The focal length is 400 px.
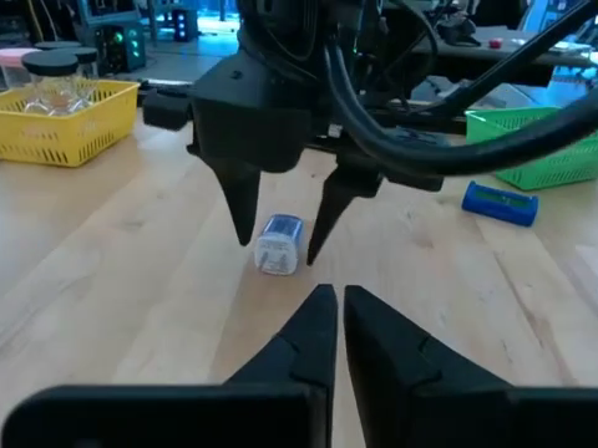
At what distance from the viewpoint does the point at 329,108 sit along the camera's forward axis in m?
0.179

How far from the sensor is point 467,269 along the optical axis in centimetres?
29.8

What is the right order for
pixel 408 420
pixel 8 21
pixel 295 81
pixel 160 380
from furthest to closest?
pixel 8 21
pixel 160 380
pixel 295 81
pixel 408 420

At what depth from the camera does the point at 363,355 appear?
0.084 meters

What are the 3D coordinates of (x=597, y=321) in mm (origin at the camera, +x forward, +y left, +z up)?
(256, -192, -63)

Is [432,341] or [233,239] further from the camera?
[233,239]

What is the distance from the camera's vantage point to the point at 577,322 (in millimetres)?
254

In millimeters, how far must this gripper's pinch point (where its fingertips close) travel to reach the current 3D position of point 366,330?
29

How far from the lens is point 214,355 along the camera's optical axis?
21.9cm

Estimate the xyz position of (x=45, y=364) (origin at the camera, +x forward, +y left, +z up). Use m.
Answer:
(0.207, 0.132, -0.073)

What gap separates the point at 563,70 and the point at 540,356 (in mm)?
813

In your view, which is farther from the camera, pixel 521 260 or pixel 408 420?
pixel 521 260

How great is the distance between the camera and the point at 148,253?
296mm

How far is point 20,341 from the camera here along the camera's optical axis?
0.219 meters

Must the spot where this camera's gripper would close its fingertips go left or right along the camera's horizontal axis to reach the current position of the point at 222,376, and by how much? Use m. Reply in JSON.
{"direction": "left", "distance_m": 0.050}

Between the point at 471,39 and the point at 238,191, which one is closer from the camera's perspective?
the point at 238,191

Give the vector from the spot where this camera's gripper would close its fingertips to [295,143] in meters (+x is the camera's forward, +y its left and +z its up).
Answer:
(0.057, 0.012, 0.053)

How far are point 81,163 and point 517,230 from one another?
1.401 feet

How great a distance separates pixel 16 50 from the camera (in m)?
0.397

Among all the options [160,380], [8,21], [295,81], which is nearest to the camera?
[295,81]

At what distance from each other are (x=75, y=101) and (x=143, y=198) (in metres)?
0.141

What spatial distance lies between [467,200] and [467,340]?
17.1cm

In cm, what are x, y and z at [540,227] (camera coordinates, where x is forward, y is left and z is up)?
(35.8, -21.5, -0.3)

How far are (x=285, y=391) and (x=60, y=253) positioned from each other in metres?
0.305

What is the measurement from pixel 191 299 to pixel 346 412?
0.391ft

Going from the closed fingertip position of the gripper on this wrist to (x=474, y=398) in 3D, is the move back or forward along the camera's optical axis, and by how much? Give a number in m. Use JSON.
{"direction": "back", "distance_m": 0.067}

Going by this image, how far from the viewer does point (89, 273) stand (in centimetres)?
27.2
